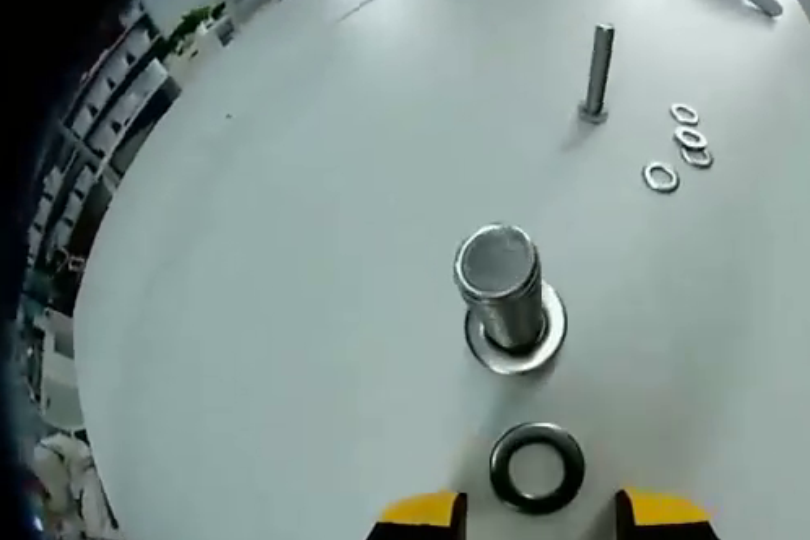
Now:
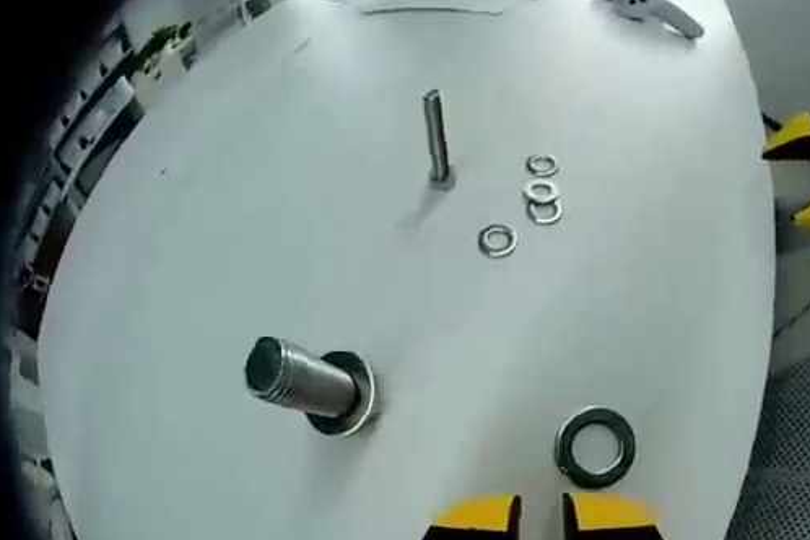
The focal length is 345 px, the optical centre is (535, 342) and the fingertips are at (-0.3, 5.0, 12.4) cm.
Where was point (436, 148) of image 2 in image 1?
[595, 79]
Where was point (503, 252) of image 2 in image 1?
[667, 189]
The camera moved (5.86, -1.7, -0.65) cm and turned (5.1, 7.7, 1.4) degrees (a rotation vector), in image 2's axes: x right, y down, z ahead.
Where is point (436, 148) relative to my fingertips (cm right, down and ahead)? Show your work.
In image 1: (595, 79)
Lens distortion: too large to triangulate
Depth by eye ≈ 15.1 cm
Right of the camera ≈ -5.1 cm
Down from the camera ≈ -9.9 cm
Offset = (right, down, depth) - fingertips = (-5.1, -9.9, 15.1) - (-0.3, 5.0, 12.4) = (-4.8, -14.9, 2.7) cm
Would the fingertips close on that exact spot? no
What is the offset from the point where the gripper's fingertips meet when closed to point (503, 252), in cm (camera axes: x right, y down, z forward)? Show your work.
In image 1: (667, 189)
Lens distortion: too large to triangulate
Depth by eye ≈ 16.8 cm
Right of the camera = (x - centre x) · depth / focal length = (503 - 535) · 16.8 / 345 = -1.6 cm
Down from the camera = (y - centre y) · depth / focal length = (252 - 342) · 16.8 / 345 = -4.4 cm
Offset = (right, down, depth) - fingertips = (-1.6, -4.4, 16.8) - (-0.3, 5.0, 12.4) = (-1.3, -9.4, 4.4) cm
Would the fingertips close on that exact spot? no
